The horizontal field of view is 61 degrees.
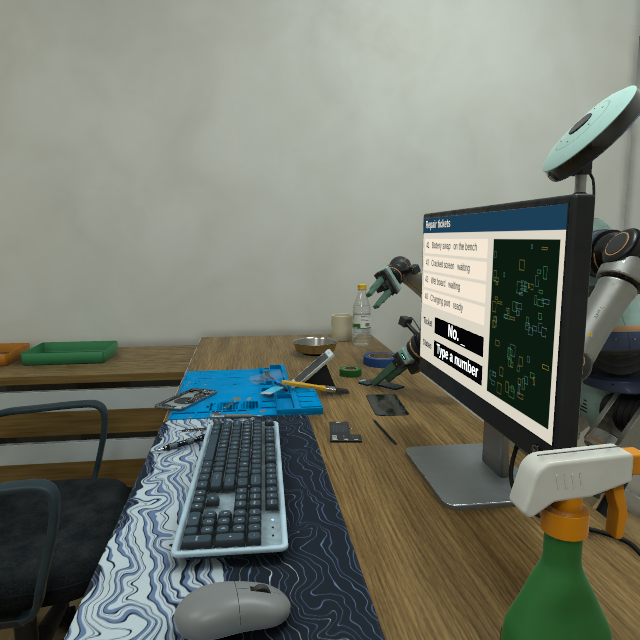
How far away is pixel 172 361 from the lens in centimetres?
181.5

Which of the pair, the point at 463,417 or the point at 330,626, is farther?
the point at 463,417

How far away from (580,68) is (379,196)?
95.2 centimetres

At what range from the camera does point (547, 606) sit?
0.398m

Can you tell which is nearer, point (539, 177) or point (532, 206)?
point (532, 206)

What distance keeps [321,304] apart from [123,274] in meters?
0.761

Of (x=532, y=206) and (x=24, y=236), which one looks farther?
(x=24, y=236)

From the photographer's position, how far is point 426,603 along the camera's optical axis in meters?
0.570

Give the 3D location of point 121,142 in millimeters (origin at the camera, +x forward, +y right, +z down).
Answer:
(1970, -720, -644)

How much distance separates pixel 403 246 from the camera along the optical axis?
2166 millimetres

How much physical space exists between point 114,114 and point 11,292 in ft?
2.465

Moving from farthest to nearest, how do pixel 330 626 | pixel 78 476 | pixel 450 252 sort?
pixel 78 476, pixel 450 252, pixel 330 626

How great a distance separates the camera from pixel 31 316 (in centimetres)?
201.8

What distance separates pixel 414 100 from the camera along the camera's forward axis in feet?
6.844

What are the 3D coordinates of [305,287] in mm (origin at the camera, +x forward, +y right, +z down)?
(2138, -57, -128)

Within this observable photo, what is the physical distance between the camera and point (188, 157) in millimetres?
2008

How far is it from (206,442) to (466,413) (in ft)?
1.856

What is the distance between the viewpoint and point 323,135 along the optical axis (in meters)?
2.060

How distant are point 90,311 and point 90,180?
0.481 metres

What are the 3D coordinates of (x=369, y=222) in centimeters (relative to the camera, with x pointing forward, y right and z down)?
(213.3, 19.4, -38.3)

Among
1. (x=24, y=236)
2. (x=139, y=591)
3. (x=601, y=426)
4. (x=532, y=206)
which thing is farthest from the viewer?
(x=24, y=236)

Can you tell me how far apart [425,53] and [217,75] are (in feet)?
2.588

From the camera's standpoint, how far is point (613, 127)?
1.282 meters
